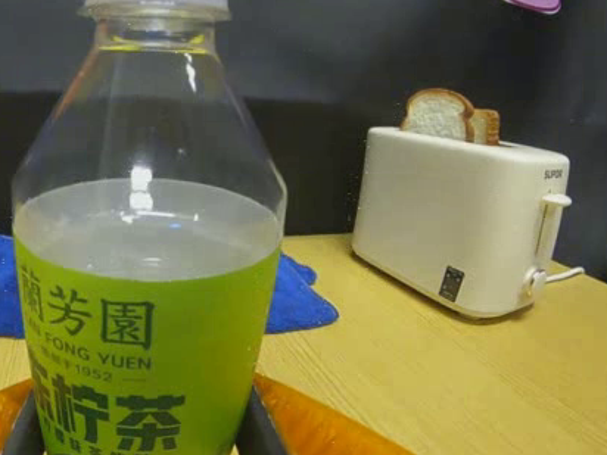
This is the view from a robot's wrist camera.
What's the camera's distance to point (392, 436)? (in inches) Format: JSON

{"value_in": 9.4}

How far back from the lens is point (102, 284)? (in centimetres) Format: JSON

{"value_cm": 8.0}

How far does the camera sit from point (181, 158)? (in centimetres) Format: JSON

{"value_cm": 8.7}

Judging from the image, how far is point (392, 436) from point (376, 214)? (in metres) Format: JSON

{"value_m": 0.285}

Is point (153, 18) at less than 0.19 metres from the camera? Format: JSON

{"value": true}

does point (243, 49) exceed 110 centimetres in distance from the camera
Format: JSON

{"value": false}

